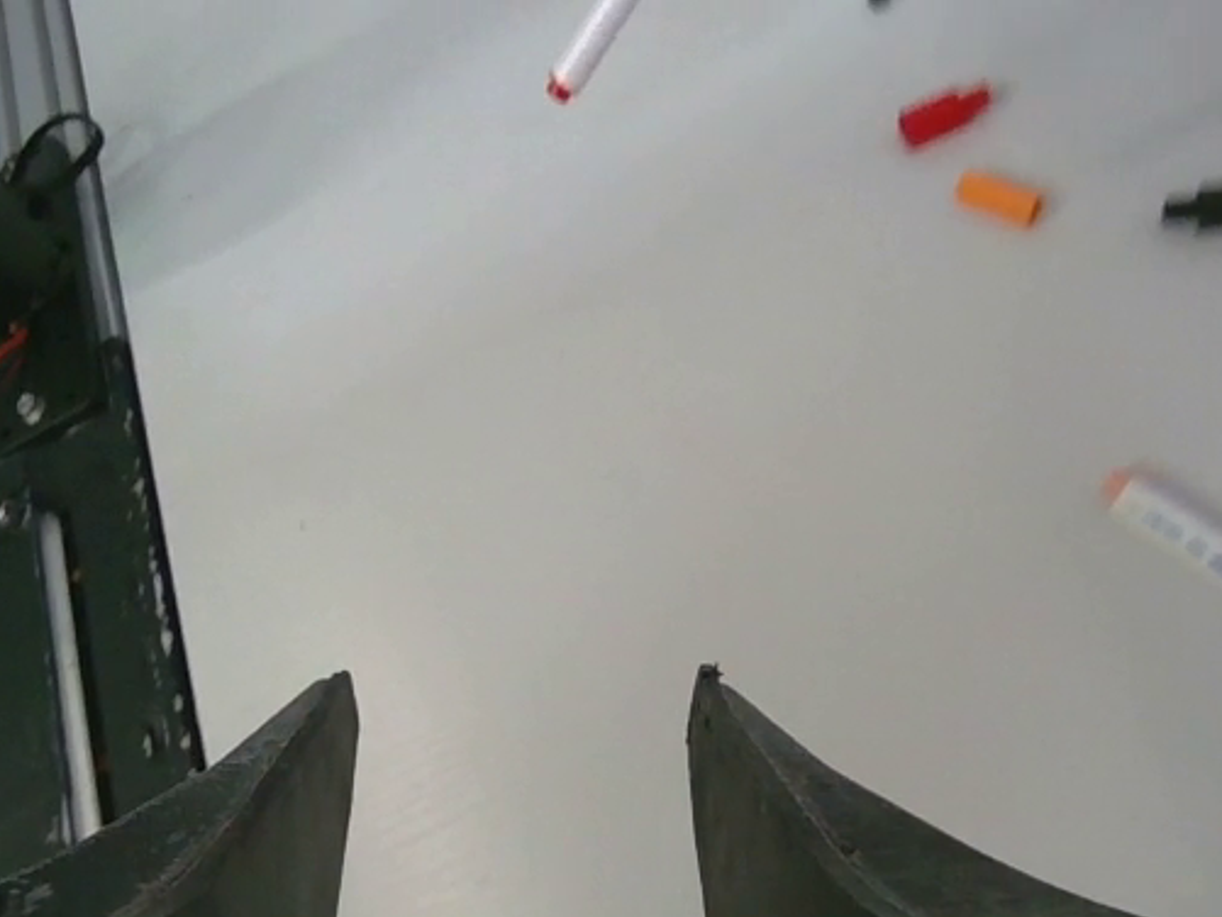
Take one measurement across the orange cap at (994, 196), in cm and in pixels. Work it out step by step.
Physical size ≈ 3.1 cm
Endpoints: (960, 185), (1041, 212)
Size in pixels = √((1041 - 960)² + (212 - 185)²) = 85 px
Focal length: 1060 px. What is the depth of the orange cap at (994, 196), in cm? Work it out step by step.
Distance from the camera = focal length × physical size / size in pixels = 1060 × 3.1 / 85 = 38.7 cm
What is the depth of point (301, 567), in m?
0.449
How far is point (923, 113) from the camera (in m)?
0.411
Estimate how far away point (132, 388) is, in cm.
52.4
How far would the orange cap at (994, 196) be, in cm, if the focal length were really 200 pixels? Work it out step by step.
Distance from the camera = focal length × physical size / size in pixels = 200 × 3.1 / 85 = 7.3 cm
